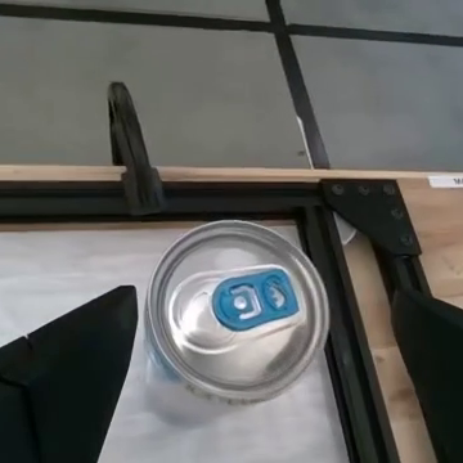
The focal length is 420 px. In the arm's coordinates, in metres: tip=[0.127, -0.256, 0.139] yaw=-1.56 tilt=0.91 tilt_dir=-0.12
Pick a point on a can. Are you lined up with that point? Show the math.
Can: at (237, 313)
Spot straight below the gripper: (256, 325)
Gap right in the image: about -0.006 m
Gap up in the image: about 0.003 m
Image right, in the arm's axes = (cos(yaw), sin(yaw)) = (cos(-1.56), sin(-1.56)) = (0.011, -1.000)
Image up, in the arm's axes = (-sin(yaw), cos(yaw)) = (1.000, 0.011)
Move = gap right * image right + gap up * image up = -0.006 * (0.011, -1.000) + 0.003 * (1.000, 0.011) = (0.003, 0.006) m
Goal = tip + move = (0.127, -0.256) + (0.003, 0.006) = (0.130, -0.250) m
Distance to move = sqrt(0.003^2 + 0.006^2) = 0.007 m
Lined up (within 0.02 m)? 0.007 < 0.02, so yes
